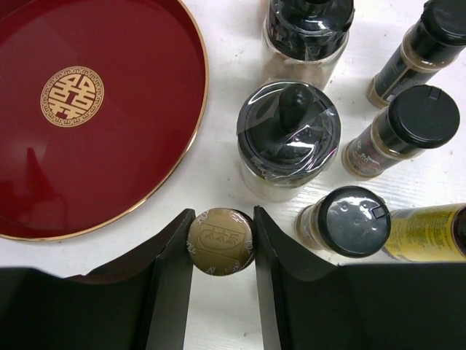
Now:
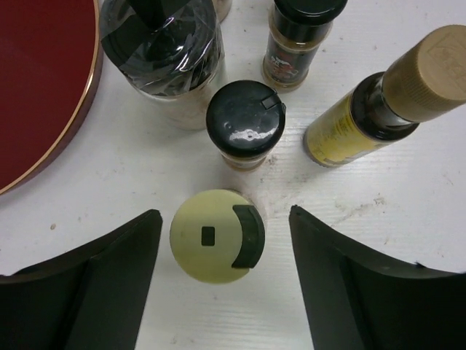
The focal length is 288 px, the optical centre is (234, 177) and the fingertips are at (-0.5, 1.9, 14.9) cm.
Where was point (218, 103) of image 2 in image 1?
[333, 204]
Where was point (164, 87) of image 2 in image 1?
[286, 180]
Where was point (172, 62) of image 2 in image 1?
[298, 162]
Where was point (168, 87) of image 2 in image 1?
[288, 180]
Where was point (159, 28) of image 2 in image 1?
[292, 133]
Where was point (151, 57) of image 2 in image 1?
[281, 156]
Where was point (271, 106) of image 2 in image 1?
[380, 215]
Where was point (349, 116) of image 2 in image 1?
[449, 234]
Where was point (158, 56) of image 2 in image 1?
[287, 155]
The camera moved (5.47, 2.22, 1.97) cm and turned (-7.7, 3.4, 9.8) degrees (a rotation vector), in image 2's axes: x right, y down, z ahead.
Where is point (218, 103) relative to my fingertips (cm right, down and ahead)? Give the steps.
Same point in image 1: (333, 204)
Lens distortion: small
Without the rotation = (333, 204) rotated by (7.7, -3.4, -9.8) degrees = (314, 150)
Disparity in x = 314 − 218 = 96 px
Pixels from centre = 314 − 234 = 80 px
Depth = (focal length × move right − pixels from centre × move ahead) ÷ disparity = (288 × 5.47 − 80 × 1.97) ÷ 96 = (1575.36 − 157.6) ÷ 96 = 1417.76 ÷ 96 = 14.8 cm
Right of the camera = (x − centre x) × depth ÷ focal length = (218 − 234) × 14.8 ÷ 288 = -0.8 cm
Down from the camera = (y − centre y) × depth ÷ focal length = (103 − 177) × 14.8 ÷ 288 = -3.8 cm
Offset = (right, down, depth) − fingertips = (-0.8, -3.8, 14.8) − (-0.5, 1.9, 14.9) = (-0.3, -5.7, -0.1) cm
Is that point where the fingertips would close? no
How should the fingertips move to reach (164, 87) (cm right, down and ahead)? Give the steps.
Same point in image 1: (286, 180)
Lens distortion: small
Without the rotation = (286, 180) rotated by (7.7, -3.4, -9.8) degrees = (265, 134)
Disparity in x = 265 − 164 = 101 px
Pixels from centre = 265 − 234 = 31 px
Depth = (focal length × move right − pixels from centre × move ahead) ÷ disparity = (288 × 5.47 − 31 × 1.97) ÷ 101 = (1575.36 − 61.07) ÷ 101 = 1514.29 ÷ 101 = 15.0 cm
Right of the camera = (x − centre x) × depth ÷ focal length = (164 − 234) × 15.0 ÷ 288 = -3.6 cm
Down from the camera = (y − centre y) × depth ÷ focal length = (87 − 177) × 15.0 ÷ 288 = -4.7 cm
Offset = (right, down, depth) − fingertips = (-3.6, -4.7, 15.0) − (-0.5, 1.9, 14.9) = (-3.1, -6.6, 0.1) cm
Is that point where the fingertips would close? no
